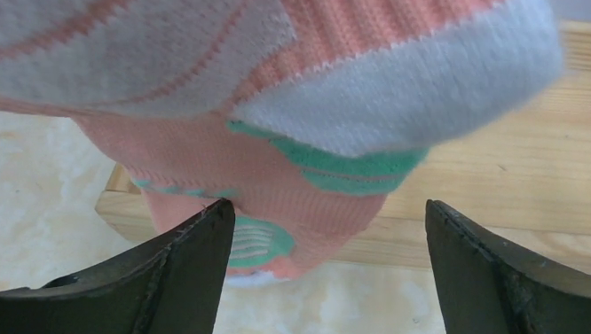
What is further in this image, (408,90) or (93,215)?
(93,215)

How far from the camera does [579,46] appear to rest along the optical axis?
0.344m

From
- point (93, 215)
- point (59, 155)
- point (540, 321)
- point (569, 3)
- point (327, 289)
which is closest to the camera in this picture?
point (540, 321)

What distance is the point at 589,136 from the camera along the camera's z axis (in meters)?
0.325

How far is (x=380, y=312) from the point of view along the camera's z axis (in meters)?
0.263

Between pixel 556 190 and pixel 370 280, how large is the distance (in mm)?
176

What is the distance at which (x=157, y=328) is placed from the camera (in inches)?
3.40

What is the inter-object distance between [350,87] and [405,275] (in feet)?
0.747

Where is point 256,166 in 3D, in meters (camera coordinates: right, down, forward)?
(-0.013, 0.000, 0.132)

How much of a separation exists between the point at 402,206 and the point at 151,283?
0.244 meters

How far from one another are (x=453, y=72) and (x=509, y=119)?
1.025 ft

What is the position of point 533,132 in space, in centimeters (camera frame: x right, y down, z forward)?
(21.7, -3.1, 32.9)

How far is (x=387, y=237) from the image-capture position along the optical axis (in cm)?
23.9

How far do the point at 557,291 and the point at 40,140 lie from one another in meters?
0.394

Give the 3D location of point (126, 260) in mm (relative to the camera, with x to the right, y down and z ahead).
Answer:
(-39, 22, 92)

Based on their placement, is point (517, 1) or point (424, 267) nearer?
point (517, 1)

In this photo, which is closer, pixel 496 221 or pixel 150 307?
pixel 150 307

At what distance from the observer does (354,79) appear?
0.079 m

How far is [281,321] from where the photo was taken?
0.264m

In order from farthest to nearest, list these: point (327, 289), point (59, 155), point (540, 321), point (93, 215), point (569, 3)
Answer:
point (569, 3) > point (59, 155) > point (93, 215) > point (327, 289) > point (540, 321)

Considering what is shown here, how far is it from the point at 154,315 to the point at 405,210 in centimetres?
24.1

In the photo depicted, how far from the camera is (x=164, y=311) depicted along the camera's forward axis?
0.294ft

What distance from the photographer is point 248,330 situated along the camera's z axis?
261 millimetres
